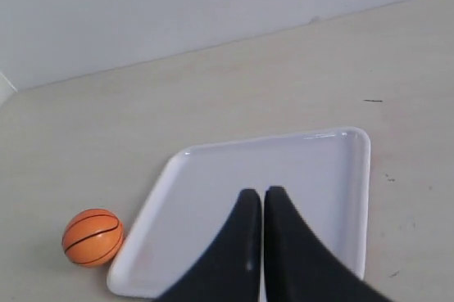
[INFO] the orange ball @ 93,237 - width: 5.8 centimeters.
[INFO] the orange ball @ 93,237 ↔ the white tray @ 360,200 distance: 26.7 centimeters.
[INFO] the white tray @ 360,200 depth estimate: 36.5 centimeters.
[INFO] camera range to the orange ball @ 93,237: 41.1 centimeters.
